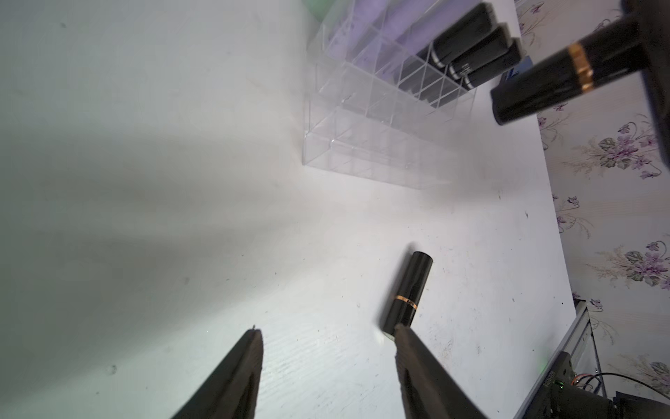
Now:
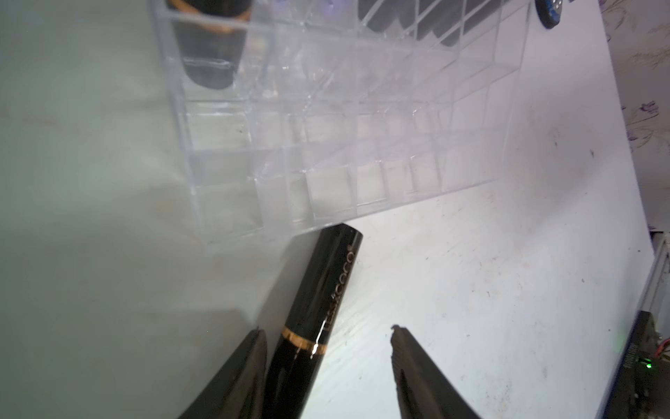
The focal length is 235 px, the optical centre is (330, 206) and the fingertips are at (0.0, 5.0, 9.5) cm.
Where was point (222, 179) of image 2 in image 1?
[318, 135]
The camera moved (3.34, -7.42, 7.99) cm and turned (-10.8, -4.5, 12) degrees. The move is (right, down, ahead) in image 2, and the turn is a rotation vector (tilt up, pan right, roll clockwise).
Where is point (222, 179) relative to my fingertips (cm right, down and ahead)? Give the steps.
In image 1: (318, 135)
Lens distortion: small
With the camera's turn undone = (318, 135) rotated by (10.8, 4.5, -12) degrees = (316, 86)
Shift in x = 316 − 222 = 94 px
Pixels from centre = 316 − 330 = -14 px
Depth = (focal length × move right − pixels from centre × move ahead) / shift = (235 × 3.34 − (-14) × 7.99) / 94 = (784.9 − (-111.86)) / 94 = 896.76 / 94 = 9.5 cm
Right of the camera = (x − centre x) × depth / focal length = (222 − 330) × 9.5 / 235 = -4.4 cm
Down from the camera = (y − centre y) × depth / focal length = (179 − 206) × 9.5 / 235 = -1.1 cm
Offset = (right, down, depth) − fingertips = (-4.4, -1.1, 9.5) − (0.0, 5.0, 9.5) = (-4.4, -6.1, 0.0) cm
Between the fingers? no
